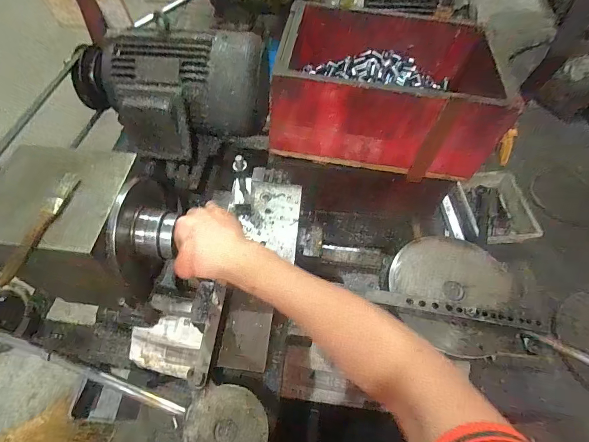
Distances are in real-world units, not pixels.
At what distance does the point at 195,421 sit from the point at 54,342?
15.86 inches

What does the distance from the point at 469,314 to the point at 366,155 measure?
11.61 inches

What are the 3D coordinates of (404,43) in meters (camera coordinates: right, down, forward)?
(0.211, -0.341, 0.683)

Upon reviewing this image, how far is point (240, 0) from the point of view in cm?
116.7

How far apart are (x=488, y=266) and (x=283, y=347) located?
352 millimetres

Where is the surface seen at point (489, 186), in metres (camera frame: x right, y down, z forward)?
(0.437, -0.075, 0.791)

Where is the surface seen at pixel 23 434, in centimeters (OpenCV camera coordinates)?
(-94.6, 74.6, 107.3)

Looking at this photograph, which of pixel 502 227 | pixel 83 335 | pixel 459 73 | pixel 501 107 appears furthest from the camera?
pixel 502 227

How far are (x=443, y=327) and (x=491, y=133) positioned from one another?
296 mm

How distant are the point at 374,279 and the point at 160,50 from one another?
0.553 m

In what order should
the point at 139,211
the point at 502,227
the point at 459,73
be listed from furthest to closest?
1. the point at 502,227
2. the point at 459,73
3. the point at 139,211

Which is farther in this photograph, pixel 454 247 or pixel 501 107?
pixel 454 247

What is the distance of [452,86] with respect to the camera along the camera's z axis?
2.317 ft

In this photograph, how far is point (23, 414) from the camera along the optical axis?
1136mm

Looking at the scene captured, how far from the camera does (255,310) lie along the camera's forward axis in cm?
46.5

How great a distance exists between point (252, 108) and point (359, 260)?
348mm

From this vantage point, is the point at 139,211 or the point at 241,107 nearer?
the point at 139,211

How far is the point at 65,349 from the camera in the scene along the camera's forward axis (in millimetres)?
602

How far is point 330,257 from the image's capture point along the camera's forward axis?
0.565 meters

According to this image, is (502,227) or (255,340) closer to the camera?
(255,340)

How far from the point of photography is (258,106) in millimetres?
653

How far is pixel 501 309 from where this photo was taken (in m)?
0.503

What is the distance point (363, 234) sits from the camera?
73.6cm
